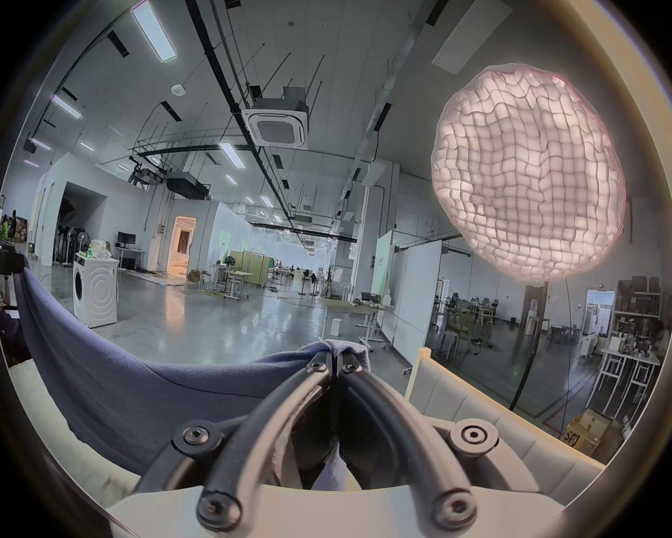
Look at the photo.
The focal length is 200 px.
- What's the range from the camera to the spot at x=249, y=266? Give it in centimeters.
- Approximately 641.1 cm.
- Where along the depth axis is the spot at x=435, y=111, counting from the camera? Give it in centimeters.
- It's 326.4 cm away.
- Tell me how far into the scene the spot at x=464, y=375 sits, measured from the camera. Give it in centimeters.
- Roughly 247.1 cm.
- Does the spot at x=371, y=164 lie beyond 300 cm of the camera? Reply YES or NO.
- YES
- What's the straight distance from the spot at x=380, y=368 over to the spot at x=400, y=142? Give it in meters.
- It comes to 5.536 m.
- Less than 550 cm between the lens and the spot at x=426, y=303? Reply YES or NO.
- YES
